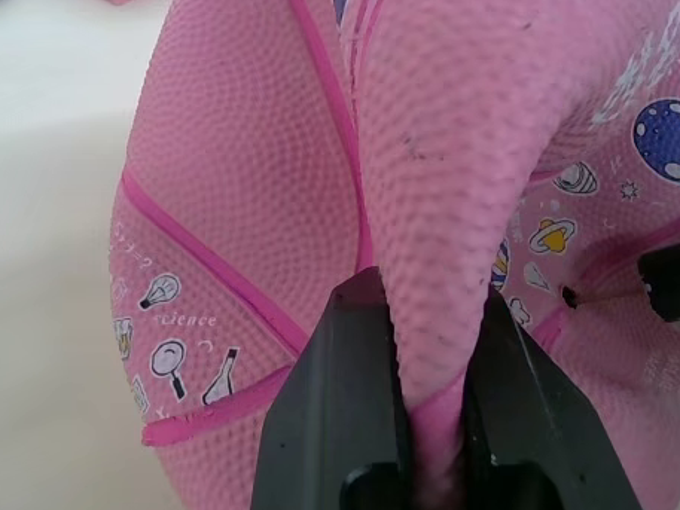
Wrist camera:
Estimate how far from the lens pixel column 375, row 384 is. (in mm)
61 mm.
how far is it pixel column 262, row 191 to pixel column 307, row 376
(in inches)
2.6 in.
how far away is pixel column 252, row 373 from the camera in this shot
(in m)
0.114 m.
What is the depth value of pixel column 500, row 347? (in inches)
2.6 in.
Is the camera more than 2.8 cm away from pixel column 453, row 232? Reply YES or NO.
YES.
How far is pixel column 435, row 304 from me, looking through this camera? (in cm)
6.1 cm.
